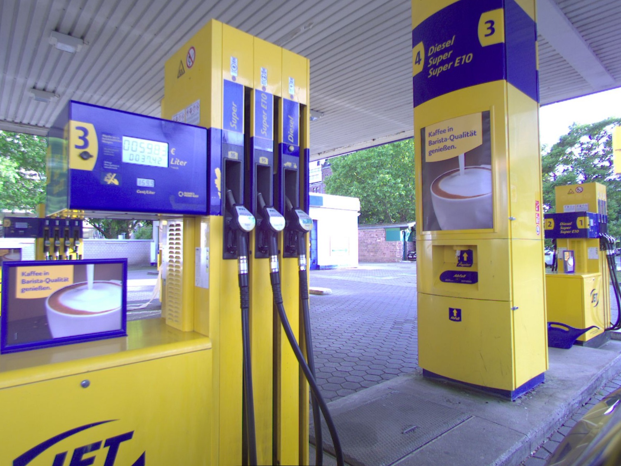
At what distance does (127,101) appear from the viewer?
1.22 metres

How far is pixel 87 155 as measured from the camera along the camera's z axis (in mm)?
1249

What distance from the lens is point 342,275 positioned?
19.8 m

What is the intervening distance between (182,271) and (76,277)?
211 cm

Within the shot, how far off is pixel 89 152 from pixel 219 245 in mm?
20819

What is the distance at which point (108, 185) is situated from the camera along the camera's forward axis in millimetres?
1323

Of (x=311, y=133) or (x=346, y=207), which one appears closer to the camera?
(x=311, y=133)

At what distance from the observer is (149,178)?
123cm

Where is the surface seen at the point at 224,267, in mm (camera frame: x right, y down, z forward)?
(-4599, 1774, 20311)

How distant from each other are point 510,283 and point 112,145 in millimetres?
18016

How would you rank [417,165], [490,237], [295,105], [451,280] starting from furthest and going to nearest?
[451,280]
[417,165]
[490,237]
[295,105]

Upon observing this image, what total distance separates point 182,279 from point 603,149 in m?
29.9

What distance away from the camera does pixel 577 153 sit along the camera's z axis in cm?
2503

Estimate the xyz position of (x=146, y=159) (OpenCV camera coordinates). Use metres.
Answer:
(-0.54, -0.23, 1.23)

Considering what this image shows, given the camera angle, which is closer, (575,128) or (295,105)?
(295,105)

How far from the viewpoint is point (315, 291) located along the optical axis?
11413mm

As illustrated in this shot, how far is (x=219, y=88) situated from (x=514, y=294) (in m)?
13.4

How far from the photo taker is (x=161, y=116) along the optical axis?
127cm

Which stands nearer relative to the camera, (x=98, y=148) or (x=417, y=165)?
(x=98, y=148)

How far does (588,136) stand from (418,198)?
90.9ft

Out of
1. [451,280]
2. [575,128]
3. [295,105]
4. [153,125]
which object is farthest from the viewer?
[575,128]

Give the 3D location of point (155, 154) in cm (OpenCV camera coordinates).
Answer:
(-52, -25, 125)

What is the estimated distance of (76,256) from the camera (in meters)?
7.54
